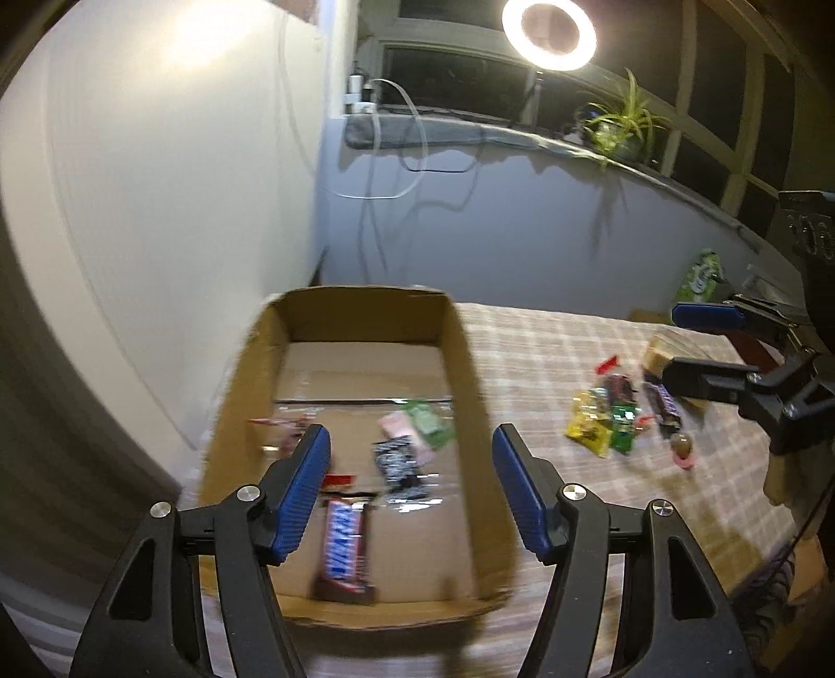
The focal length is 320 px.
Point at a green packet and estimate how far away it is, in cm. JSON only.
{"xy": [433, 429], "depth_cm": 25.1}
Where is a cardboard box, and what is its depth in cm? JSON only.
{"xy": [439, 561], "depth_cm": 17.6}
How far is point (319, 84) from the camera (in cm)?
45.1
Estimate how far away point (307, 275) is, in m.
0.611
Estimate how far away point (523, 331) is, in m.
0.362
